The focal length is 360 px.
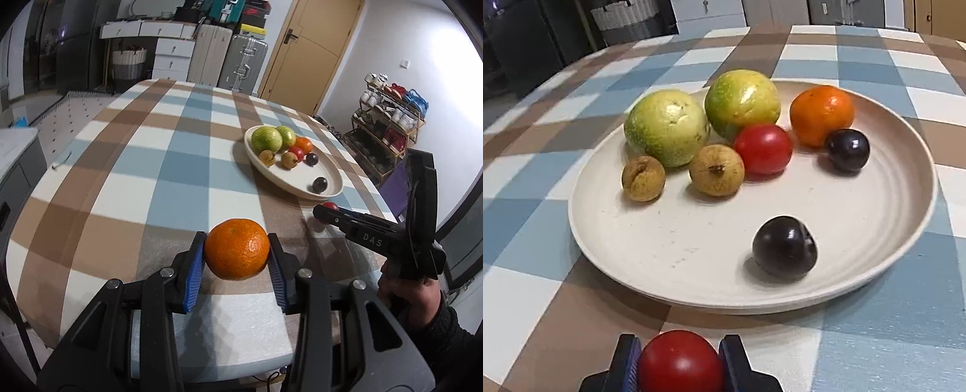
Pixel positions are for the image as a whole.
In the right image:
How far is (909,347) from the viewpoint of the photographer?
0.12m

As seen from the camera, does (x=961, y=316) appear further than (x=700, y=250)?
No

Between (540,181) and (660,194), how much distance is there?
0.436 ft

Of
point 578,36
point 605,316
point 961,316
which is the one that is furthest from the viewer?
point 578,36

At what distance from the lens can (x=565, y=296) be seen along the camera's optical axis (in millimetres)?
173

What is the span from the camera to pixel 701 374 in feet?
0.32

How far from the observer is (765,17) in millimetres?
1655

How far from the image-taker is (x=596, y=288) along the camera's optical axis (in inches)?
6.87

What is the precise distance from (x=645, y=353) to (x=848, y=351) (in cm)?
8.0

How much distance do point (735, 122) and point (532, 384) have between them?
0.605 ft

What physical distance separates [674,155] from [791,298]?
12.6 cm

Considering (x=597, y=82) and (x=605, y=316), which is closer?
(x=605, y=316)

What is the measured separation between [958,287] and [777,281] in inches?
3.58

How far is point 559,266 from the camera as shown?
0.19 m

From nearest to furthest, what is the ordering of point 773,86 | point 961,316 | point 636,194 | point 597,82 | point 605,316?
point 961,316 → point 605,316 → point 636,194 → point 773,86 → point 597,82

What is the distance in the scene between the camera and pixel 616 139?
24.6 centimetres

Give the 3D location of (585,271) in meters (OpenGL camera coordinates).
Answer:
(-0.077, -0.041, -0.185)

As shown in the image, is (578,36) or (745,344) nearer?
(745,344)

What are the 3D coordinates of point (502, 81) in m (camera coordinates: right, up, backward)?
(-1.831, 1.073, -2.549)

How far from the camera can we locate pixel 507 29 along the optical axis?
2.14m

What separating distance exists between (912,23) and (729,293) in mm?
2484

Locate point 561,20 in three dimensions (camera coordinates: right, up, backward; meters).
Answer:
(-1.077, 1.298, -2.135)

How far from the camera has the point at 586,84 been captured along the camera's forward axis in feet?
1.55
